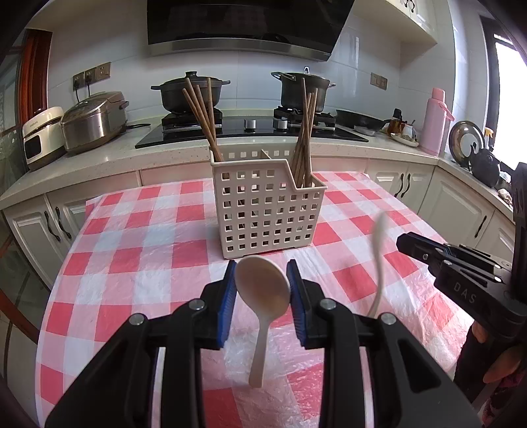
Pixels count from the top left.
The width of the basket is 0.143 m.
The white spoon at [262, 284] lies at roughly 0.113 m from the camera.
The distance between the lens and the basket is 0.257 m.
